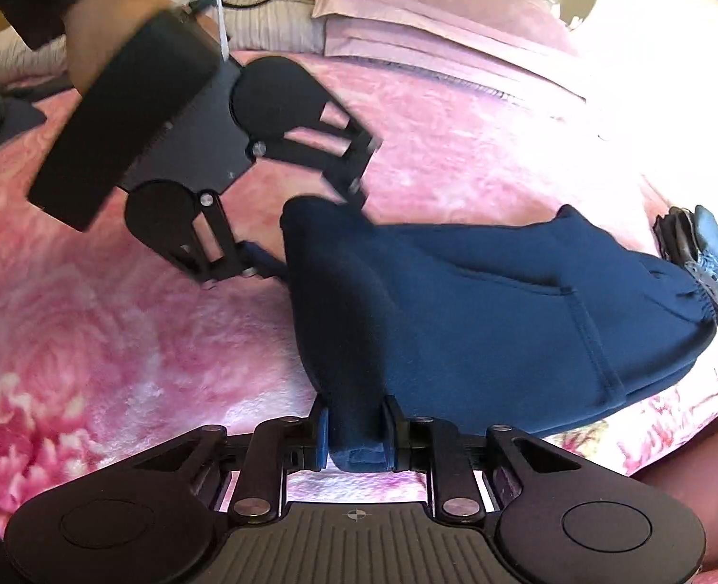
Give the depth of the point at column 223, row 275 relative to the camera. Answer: About 23 centimetres.
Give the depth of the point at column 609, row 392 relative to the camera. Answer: About 25 centimetres.
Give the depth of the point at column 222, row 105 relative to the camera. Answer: About 16 centimetres.
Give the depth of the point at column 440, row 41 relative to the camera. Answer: About 62 centimetres.
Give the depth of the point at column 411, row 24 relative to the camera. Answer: About 58 centimetres.
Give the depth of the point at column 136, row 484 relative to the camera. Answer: About 5 centimetres.
